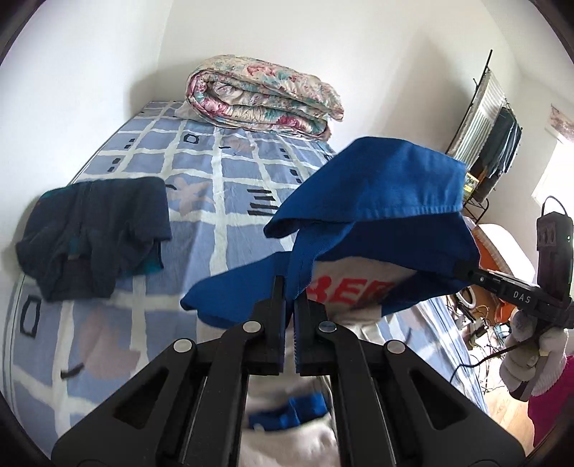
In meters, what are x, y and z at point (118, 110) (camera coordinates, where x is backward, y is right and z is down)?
(-0.625, -0.718, -0.495)

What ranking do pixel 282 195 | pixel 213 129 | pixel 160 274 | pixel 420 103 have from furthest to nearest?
pixel 420 103, pixel 213 129, pixel 282 195, pixel 160 274

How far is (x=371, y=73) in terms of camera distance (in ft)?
4.11

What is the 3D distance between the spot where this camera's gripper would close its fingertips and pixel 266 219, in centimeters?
41.3

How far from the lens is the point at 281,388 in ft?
0.80

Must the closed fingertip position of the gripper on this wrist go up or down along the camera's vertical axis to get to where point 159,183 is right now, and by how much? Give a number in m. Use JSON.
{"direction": "up", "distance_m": 0.116}

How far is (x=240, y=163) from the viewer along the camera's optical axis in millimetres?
693

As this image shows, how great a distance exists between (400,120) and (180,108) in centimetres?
170.5

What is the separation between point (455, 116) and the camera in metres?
1.60

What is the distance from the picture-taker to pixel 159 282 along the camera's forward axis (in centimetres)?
32.6

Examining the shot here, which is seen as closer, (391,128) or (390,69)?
(390,69)

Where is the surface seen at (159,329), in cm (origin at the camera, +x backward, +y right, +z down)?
(-27.0, -19.8, 15.7)

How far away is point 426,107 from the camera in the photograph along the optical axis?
1518mm

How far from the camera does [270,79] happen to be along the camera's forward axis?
2.506ft

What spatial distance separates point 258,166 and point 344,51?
1.16m

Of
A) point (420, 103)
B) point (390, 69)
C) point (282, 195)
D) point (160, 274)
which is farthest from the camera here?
point (420, 103)

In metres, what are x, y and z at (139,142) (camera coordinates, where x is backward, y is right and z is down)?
(-0.627, -0.542, -0.309)

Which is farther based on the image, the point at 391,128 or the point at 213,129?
the point at 391,128

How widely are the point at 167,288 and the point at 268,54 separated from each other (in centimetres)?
136.3

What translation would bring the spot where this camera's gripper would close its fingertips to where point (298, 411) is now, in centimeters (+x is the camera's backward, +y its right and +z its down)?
(-9.3, 1.4, 21.7)

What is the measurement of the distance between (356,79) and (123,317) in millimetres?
1744

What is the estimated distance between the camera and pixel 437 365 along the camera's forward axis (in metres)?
0.34

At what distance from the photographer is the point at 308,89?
82.9cm

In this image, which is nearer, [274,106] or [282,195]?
[282,195]

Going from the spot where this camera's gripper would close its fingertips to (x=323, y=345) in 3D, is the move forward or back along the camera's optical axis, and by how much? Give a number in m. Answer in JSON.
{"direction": "back", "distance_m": 0.056}

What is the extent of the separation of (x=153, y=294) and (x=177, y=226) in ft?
0.54

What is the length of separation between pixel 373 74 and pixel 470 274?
1.67 meters
